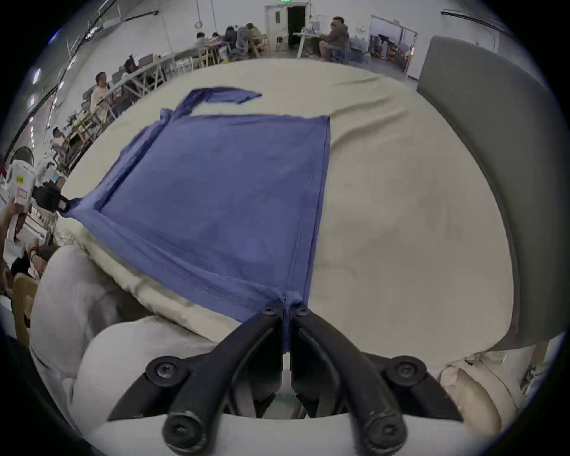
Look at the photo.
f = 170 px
Prompt: How far into the scene is pixel 388,230, counting from the camera? I need it in millimeters. Answer in a sentence.
Response: Along the camera's viewing axis, pixel 388,230 is 204 millimeters out.

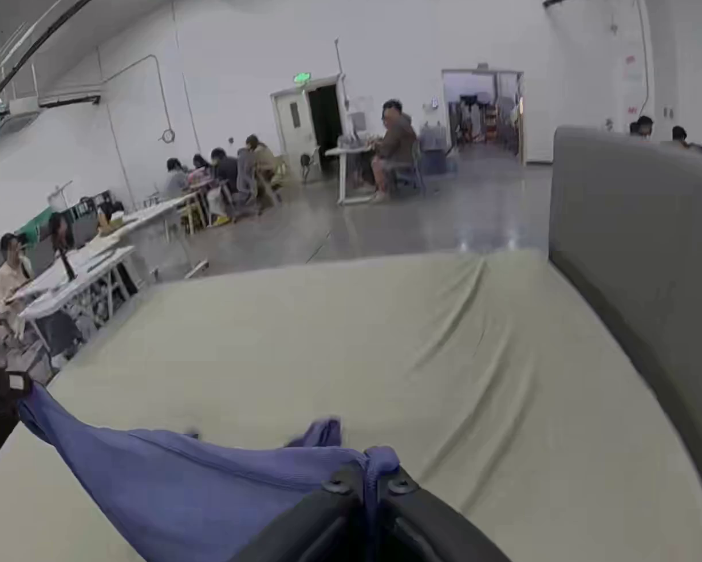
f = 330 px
Prompt: How far into the scene is pixel 194,408, counting from the camera? I need it in millimeters. Answer in a sentence.
Response: Along the camera's viewing axis, pixel 194,408 is 716 millimeters out.

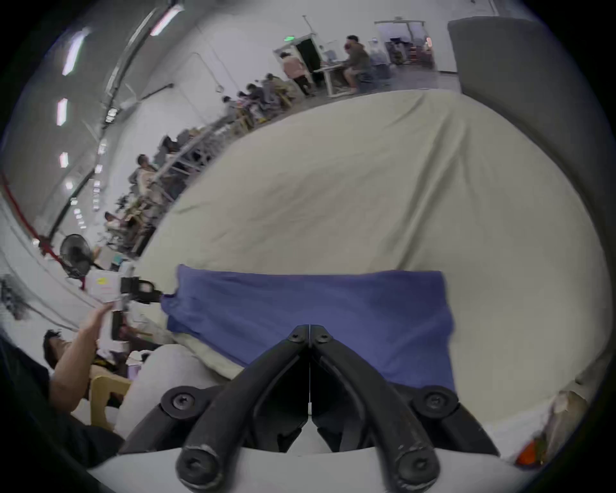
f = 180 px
Prompt: How far into the scene is pixel 392,281, counting from the camera? I need it in millimeters. Answer in a sentence.
Response: Along the camera's viewing axis, pixel 392,281 is 223 millimeters out.

